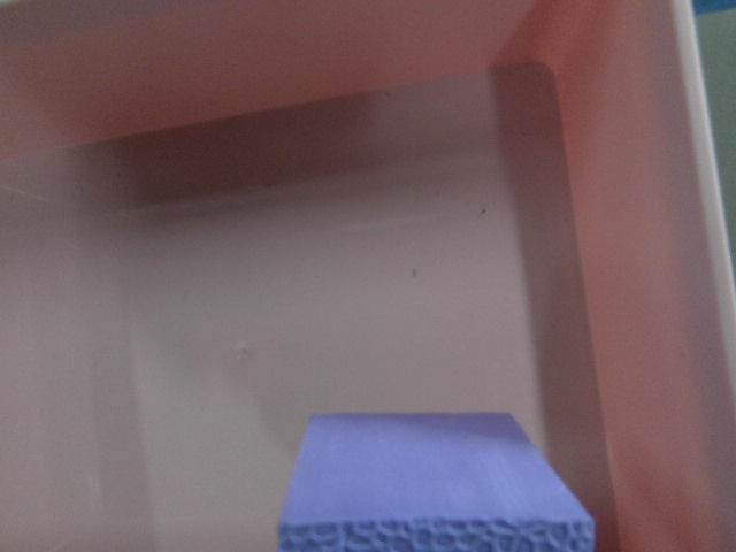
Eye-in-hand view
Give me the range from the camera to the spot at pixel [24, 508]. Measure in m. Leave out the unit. 0.27
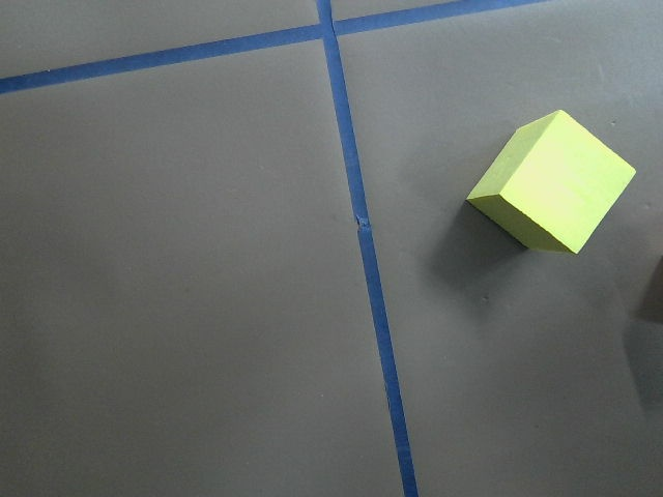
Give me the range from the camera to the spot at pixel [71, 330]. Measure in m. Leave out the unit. 0.33
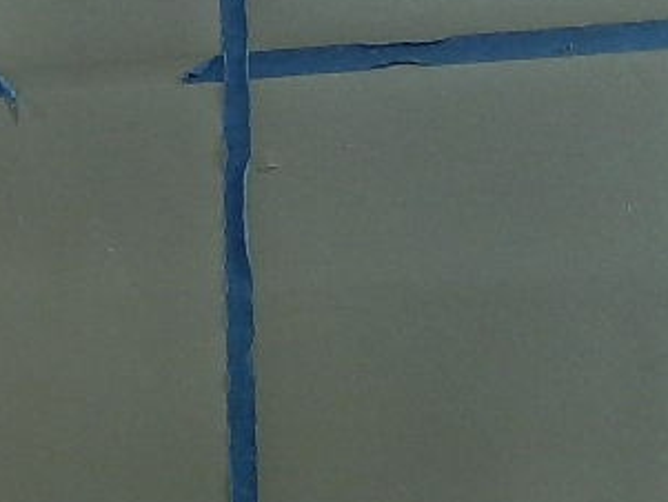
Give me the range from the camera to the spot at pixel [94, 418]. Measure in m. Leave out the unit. 0.36
